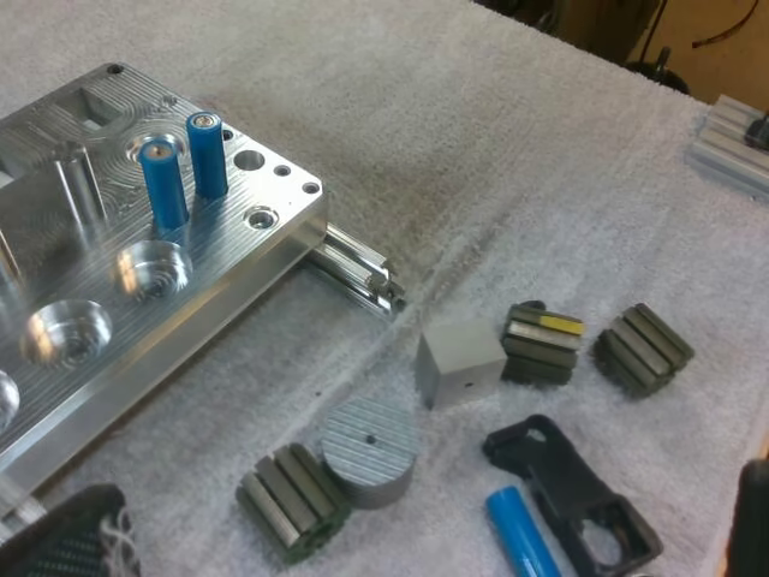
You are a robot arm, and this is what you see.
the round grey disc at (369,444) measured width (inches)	2
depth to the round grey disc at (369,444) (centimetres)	35
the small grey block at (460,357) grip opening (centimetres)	5
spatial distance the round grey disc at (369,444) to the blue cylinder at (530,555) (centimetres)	9
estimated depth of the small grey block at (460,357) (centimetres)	38
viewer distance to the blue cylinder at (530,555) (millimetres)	343
